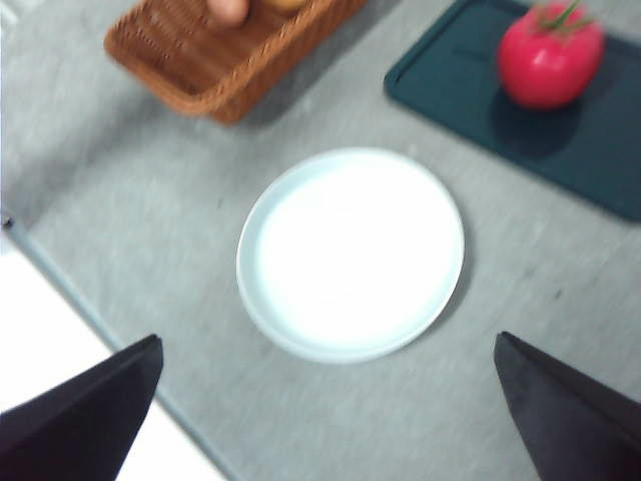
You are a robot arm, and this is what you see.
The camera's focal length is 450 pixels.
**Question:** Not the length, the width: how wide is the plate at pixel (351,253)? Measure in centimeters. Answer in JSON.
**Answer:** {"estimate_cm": 18.7}

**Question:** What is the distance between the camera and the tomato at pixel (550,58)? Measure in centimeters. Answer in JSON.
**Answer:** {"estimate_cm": 34.3}

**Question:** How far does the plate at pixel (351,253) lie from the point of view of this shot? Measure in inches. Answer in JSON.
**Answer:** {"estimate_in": 14.9}

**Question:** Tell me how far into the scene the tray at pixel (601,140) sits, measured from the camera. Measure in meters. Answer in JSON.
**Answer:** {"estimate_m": 0.368}

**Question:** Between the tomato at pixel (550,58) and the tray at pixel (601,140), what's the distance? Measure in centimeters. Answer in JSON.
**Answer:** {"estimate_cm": 8.2}

